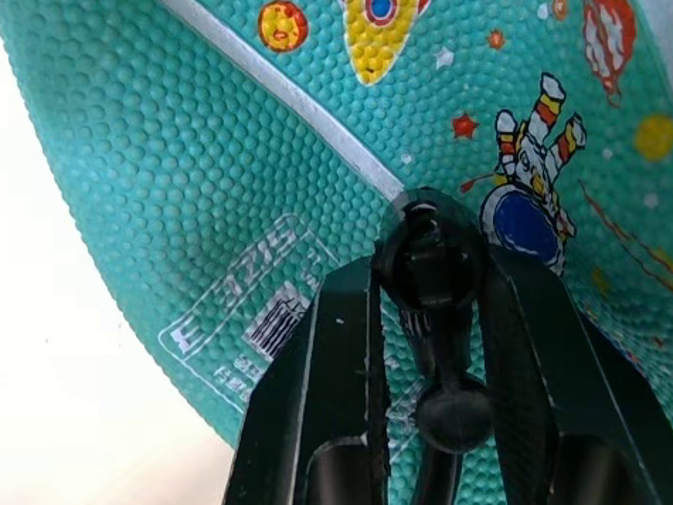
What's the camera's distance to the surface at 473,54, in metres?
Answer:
The surface at 473,54 sits about 0.090 metres away.
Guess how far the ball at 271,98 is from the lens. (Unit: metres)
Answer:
Somewhere near 0.097 metres.
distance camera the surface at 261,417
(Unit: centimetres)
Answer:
6.6 centimetres from the camera.
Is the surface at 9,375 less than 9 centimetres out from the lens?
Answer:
No
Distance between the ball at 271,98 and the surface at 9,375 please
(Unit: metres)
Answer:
They're about 0.103 metres apart.
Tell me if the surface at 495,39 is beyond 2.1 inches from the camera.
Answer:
Yes
